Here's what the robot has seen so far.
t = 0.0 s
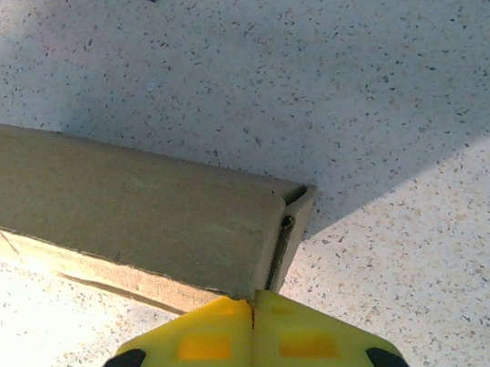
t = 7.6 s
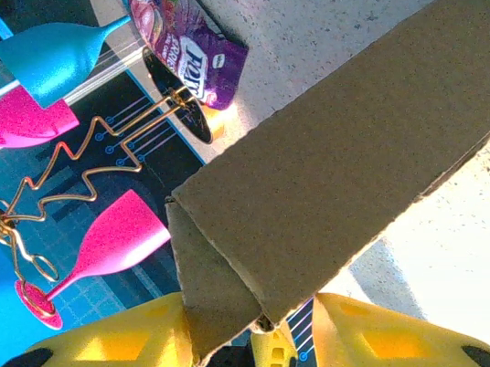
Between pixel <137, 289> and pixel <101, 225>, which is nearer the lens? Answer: Pixel <101, 225> is closest.
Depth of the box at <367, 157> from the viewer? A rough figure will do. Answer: 9 centimeters or so.
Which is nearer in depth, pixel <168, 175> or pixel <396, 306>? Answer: Pixel <396, 306>.
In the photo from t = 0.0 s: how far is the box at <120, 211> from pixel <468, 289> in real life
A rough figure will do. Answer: About 22 centimeters apart.
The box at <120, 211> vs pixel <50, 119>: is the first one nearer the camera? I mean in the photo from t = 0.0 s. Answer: yes
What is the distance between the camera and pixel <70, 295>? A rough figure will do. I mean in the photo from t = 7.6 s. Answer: Its depth is about 70 centimeters.
